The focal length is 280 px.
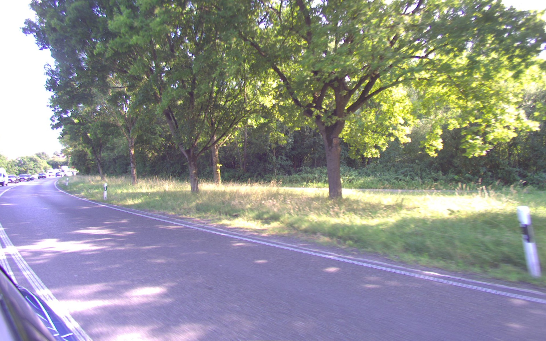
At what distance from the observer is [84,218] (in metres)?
9.50

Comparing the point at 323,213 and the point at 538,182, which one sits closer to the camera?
the point at 323,213

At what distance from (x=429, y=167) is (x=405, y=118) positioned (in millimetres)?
9791

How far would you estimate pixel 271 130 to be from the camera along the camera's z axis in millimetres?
16901

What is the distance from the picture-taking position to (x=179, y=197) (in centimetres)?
1489

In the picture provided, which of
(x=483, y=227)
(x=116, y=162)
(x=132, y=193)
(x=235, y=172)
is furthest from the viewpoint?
(x=116, y=162)

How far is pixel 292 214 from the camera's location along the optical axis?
9.24 m

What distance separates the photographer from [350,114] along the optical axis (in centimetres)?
1260

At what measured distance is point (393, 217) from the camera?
8.73 m

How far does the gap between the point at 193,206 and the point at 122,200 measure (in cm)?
636

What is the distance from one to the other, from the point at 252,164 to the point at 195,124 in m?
22.0

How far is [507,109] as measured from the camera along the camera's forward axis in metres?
9.20

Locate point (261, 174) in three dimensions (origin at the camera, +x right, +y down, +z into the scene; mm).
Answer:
(-852, 536, 31362)

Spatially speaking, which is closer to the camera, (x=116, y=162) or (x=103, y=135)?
(x=103, y=135)

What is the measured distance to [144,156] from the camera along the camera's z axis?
1721 inches

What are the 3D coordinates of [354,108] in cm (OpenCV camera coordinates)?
(412, -283, 1360)

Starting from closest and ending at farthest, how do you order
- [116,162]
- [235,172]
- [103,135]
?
[103,135]
[235,172]
[116,162]

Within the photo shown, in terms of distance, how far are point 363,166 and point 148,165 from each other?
31.4 metres

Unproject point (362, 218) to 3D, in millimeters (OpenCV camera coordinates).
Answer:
(2693, 1363, 8159)

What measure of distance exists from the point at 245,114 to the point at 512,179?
19.5 meters

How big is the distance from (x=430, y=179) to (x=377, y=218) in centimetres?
1730

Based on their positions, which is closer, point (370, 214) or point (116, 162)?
point (370, 214)

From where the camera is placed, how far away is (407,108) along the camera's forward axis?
16.3m
